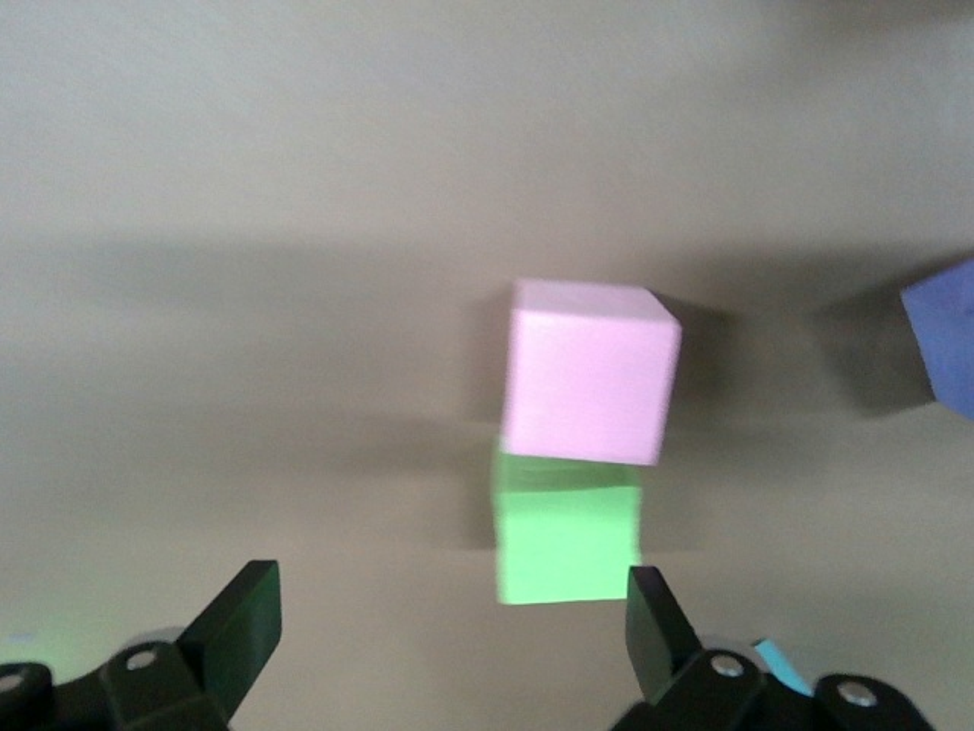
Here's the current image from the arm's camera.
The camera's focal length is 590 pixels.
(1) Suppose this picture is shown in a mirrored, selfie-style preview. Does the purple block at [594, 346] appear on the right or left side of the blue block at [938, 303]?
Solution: right
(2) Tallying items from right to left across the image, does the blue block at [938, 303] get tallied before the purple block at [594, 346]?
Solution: yes
